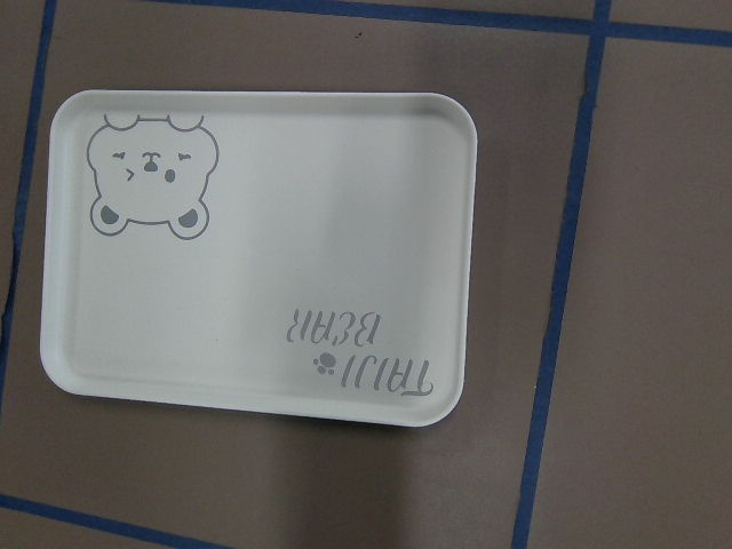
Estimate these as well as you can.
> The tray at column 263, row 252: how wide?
31.1 centimeters
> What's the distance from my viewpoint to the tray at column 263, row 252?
37.7 centimeters
